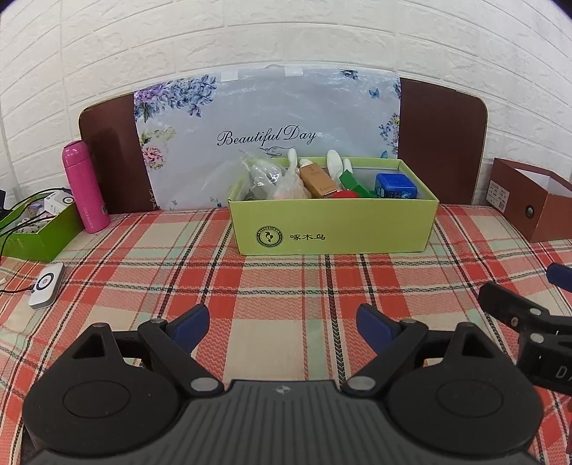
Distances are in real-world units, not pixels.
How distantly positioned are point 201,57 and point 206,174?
8.82 inches

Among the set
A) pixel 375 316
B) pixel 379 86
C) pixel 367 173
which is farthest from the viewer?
pixel 367 173

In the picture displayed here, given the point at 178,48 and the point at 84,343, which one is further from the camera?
the point at 178,48

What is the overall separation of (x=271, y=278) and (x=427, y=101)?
0.410 meters

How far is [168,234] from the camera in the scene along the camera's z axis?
42.6 cm

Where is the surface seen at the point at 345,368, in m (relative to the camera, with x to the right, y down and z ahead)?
(0.060, 0.120, 0.228)

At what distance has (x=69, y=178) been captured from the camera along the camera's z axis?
1.304 ft

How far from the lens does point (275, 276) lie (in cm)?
33.7

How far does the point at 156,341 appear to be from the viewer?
79 mm

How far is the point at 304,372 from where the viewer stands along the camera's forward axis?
8.98 inches

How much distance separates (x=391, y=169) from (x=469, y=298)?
0.862 feet

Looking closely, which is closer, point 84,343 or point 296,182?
point 84,343

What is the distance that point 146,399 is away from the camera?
4.9 centimetres

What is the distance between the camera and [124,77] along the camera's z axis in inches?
14.86

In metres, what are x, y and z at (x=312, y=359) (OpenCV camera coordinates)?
(0.029, 0.114, 0.239)

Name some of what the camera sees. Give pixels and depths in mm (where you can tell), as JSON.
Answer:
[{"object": "open brown box", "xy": [533, 204]}, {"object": "brown carton", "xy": [316, 179], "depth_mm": 378}, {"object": "small green tray", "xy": [39, 229]}, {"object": "clear plastic bag", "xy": [265, 175]}, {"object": "blue box", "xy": [395, 185], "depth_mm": 366}, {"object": "pink bottle", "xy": [86, 188], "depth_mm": 422}]

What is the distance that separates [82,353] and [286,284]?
0.878ft

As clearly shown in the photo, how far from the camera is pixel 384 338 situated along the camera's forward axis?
103 mm
